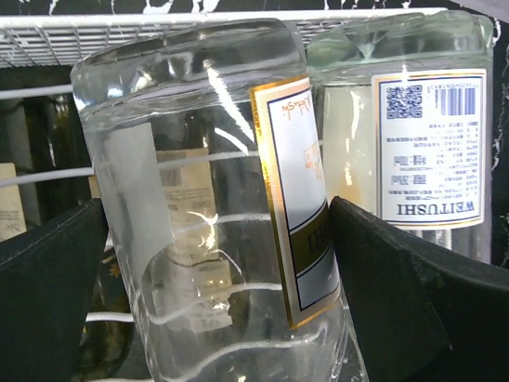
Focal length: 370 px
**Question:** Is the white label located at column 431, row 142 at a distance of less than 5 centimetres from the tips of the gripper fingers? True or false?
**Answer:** False

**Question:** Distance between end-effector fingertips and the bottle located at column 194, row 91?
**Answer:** 5.9 centimetres

